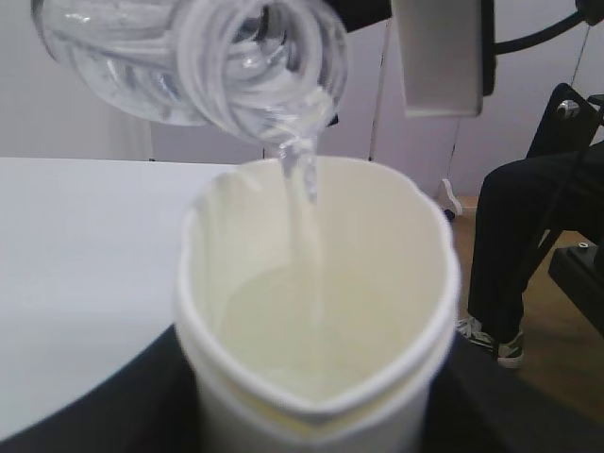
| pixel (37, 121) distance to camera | 886 millimetres |
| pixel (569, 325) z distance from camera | 1396 millimetres |
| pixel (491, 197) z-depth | 1024 millimetres |
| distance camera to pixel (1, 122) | 780 millimetres |
